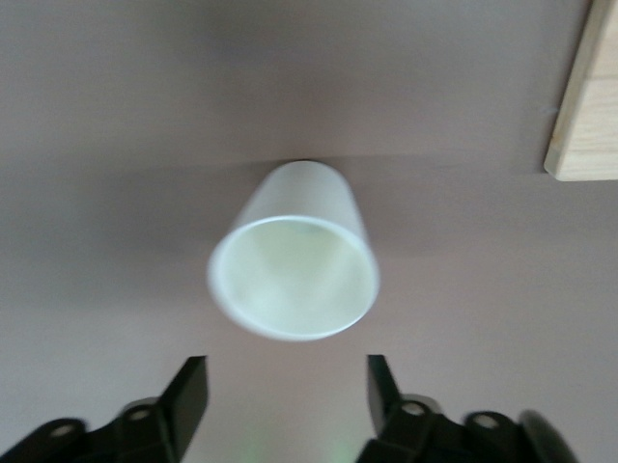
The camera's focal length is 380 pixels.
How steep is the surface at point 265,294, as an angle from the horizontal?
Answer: 71°
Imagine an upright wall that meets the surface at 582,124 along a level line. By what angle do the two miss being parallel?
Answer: 88°
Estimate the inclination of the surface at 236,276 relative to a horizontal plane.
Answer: 70°
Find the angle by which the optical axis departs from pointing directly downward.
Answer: 34°
